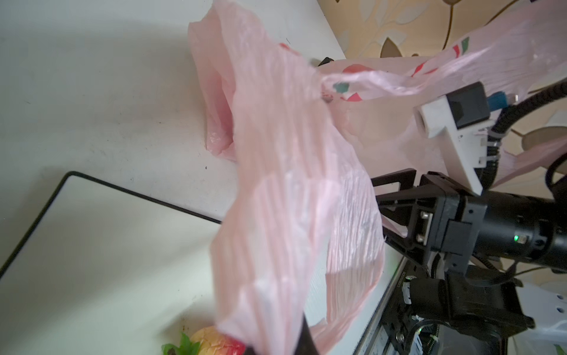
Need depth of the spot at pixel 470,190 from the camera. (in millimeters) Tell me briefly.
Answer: 166mm from the camera.
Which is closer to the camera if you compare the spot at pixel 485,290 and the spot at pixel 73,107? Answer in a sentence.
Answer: The spot at pixel 73,107 is nearer the lens.
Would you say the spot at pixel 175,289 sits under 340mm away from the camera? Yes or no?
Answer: Yes
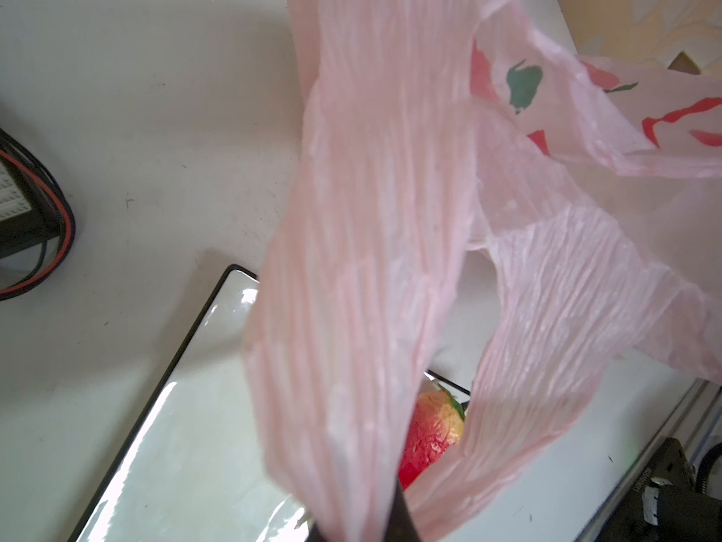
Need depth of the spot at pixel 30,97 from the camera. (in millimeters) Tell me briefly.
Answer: 187mm from the camera.
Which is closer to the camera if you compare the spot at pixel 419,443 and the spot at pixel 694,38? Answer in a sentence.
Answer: The spot at pixel 419,443 is nearer the lens.
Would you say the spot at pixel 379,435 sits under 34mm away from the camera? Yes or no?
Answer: No
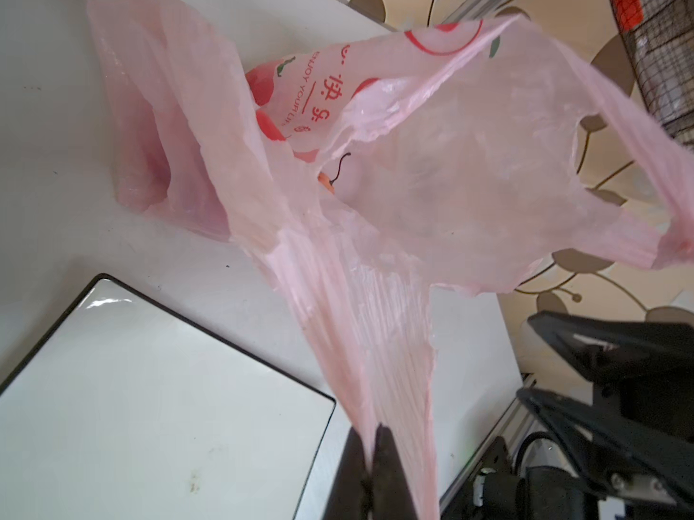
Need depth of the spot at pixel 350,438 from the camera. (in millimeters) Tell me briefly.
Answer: 86mm from the camera.
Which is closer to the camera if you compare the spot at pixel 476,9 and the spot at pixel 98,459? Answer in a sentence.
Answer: The spot at pixel 98,459 is nearer the lens.
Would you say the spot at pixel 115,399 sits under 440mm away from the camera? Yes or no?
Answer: Yes
